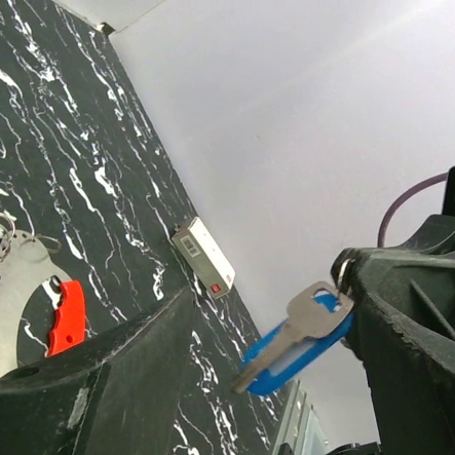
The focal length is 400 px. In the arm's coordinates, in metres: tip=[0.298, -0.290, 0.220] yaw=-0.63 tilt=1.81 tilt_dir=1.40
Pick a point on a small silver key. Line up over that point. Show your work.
Small silver key: at (309, 317)
Spot straight below the gripper: (273, 300)
Gap right in the picture ≈ 0.011 m
Gap up in the picture ≈ -0.005 m
Picture right, in the arm's axes = (cos(yaw), sin(yaw)) = (cos(-0.63), sin(-0.63)) = (0.808, -0.589)
Picture up, in the arm's axes = (-sin(yaw), cos(yaw)) = (0.589, 0.808)
Move = gap right × picture right + gap up × picture up = 0.011 × (0.808, -0.589) + (-0.005) × (0.589, 0.808) = (0.006, -0.011) m
New position = tip + move = (0.298, -0.290) + (0.006, -0.011) = (0.304, -0.301) m
Length of the move = √(0.006² + (-0.011)²) = 0.013 m
Lined up already (within 0.02 m)? 0.013 < 0.02, so yes
